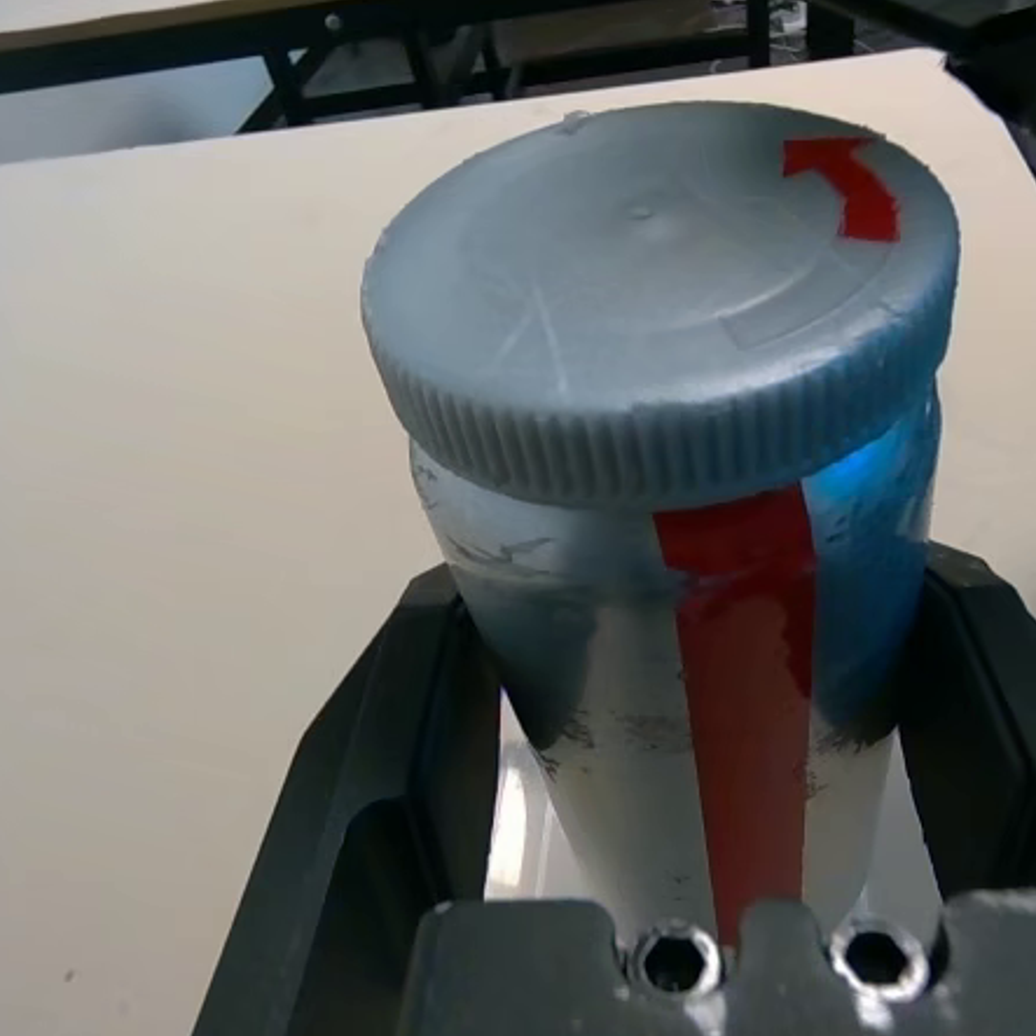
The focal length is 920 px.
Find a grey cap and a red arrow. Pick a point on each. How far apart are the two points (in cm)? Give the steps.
Grey cap: at (658, 305), depth ~ 8.2 cm
Red arrow: at (871, 211), depth ~ 8.8 cm
Gap in the image plane ~ 2.3 cm
Depth gap = 8.8 - 8.2 = 0.6 cm
Straight-line distance = sqrt(gap in the image plane**2 + depth gap**2) = sqrt(2.3**2 + 0.6**2) = 2.4 cm
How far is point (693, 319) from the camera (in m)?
0.080
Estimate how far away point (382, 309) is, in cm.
8.7
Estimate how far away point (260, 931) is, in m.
0.077
